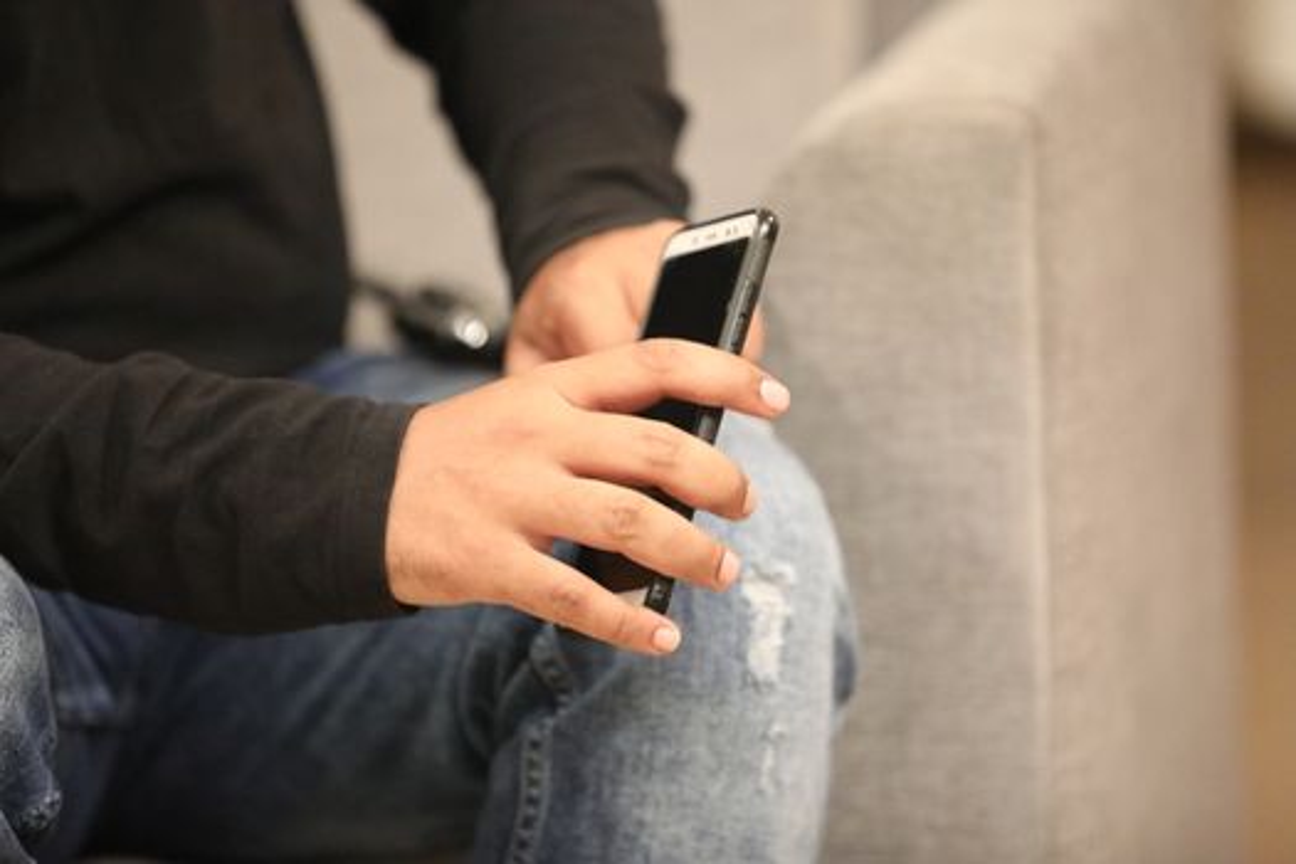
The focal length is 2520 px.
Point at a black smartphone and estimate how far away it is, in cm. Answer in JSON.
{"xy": [709, 319], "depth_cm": 97.9}
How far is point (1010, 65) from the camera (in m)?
1.239
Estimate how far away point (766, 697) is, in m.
1.023
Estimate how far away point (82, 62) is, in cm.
114.9
